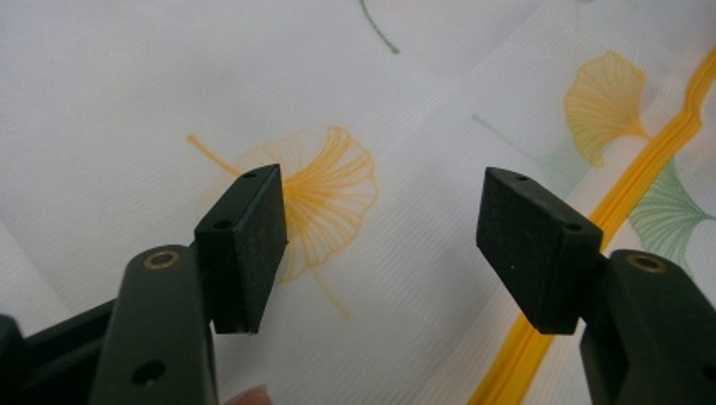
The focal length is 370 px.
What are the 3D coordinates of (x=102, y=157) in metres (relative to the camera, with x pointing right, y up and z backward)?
(-0.091, 0.016, -0.130)

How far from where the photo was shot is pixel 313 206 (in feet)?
0.44

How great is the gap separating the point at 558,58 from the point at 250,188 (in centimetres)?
17.1

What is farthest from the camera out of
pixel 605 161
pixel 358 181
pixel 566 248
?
pixel 605 161

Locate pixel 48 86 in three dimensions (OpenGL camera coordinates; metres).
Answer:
(-0.115, 0.043, -0.135)

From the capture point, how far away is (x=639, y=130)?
0.570 ft

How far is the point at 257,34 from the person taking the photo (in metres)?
0.16

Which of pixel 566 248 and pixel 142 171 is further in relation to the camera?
pixel 142 171

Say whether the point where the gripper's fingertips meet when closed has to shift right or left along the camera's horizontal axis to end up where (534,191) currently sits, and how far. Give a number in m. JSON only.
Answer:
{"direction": "right", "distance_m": 0.038}

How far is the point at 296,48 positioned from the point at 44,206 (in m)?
0.11

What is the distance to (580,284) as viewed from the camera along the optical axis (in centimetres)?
7.6

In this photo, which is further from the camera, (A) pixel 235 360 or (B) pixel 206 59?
(B) pixel 206 59

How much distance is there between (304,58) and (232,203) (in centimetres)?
9.7

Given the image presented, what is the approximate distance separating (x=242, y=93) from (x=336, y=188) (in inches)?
2.17

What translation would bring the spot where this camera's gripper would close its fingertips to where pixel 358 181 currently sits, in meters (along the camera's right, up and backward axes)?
(-0.005, 0.004, -0.033)

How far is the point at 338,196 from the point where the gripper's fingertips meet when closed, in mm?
32

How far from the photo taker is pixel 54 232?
0.12m

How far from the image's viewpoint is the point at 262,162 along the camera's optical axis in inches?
5.44

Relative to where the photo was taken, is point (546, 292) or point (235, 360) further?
point (235, 360)

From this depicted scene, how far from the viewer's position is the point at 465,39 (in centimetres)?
17.5

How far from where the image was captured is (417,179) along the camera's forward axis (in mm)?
145

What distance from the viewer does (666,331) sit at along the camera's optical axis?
55mm

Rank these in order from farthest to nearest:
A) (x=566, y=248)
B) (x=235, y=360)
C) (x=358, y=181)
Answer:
1. (x=358, y=181)
2. (x=235, y=360)
3. (x=566, y=248)

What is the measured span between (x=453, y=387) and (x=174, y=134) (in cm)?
13.4

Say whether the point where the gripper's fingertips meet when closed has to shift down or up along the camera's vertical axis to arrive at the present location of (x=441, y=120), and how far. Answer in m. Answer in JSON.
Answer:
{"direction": "up", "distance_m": 0.031}

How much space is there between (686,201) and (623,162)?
0.103 feet

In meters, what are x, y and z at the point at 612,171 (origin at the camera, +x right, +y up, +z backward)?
(0.112, 0.014, -0.161)
